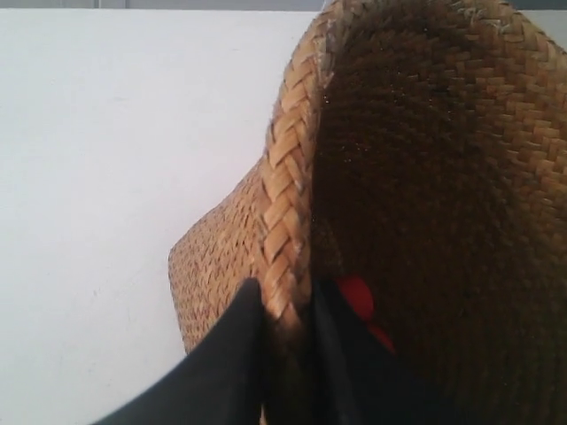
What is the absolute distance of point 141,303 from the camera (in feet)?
1.154

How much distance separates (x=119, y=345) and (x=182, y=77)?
12.42 inches

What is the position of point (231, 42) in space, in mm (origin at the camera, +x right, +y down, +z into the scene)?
(-67, -203, 588)

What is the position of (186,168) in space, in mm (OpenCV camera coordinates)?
(-97, -25, 445)

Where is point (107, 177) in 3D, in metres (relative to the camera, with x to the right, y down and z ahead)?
(-0.163, -0.014, 0.410)

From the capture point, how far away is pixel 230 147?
1.577 feet

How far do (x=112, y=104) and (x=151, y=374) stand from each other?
10.91 inches

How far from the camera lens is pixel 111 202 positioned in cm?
39.6

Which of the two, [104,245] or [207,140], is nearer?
[104,245]

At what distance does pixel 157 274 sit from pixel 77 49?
28.6cm

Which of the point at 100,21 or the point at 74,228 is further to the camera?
the point at 100,21

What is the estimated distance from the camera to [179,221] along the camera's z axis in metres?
0.406

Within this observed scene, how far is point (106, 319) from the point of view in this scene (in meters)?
0.337

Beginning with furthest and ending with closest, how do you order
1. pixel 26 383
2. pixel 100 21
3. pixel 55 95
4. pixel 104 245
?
pixel 100 21 → pixel 55 95 → pixel 104 245 → pixel 26 383

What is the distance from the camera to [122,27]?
53.5cm

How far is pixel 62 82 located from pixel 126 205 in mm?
164

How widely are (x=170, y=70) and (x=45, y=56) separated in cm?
13.0

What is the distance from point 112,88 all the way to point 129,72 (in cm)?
3.5

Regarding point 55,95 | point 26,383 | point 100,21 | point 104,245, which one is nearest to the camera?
point 26,383

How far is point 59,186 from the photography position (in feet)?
1.278

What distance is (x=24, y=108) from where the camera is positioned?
42.5 centimetres

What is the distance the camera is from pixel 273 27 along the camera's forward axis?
63.7cm

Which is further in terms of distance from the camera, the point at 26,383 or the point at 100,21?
the point at 100,21
